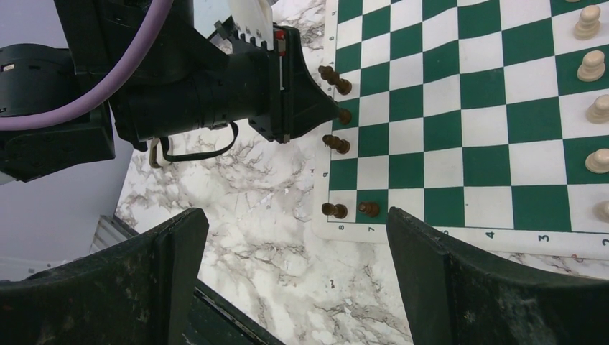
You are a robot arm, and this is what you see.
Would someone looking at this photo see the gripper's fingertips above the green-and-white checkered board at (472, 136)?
No.

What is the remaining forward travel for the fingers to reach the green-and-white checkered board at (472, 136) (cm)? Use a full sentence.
Projected onto the approach axis, the distance from the fingertips to the green-and-white checkered board at (472, 136) comes to 13.2 cm.

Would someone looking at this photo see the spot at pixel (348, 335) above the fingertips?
No.

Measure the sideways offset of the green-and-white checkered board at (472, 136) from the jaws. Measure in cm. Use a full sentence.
The lateral offset of the green-and-white checkered board at (472, 136) from the gripper fingertips is 16.2 cm to the right.

